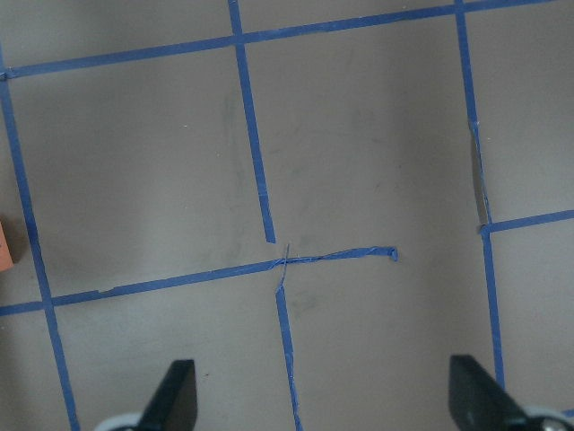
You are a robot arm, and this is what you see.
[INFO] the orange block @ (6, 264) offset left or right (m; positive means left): 0.29
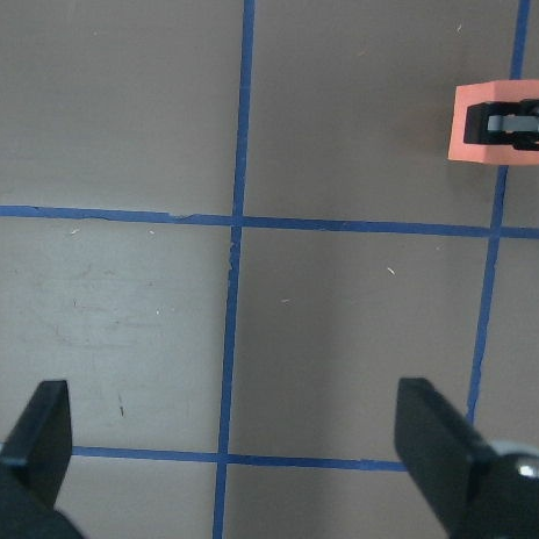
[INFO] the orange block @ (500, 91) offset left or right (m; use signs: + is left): -0.21
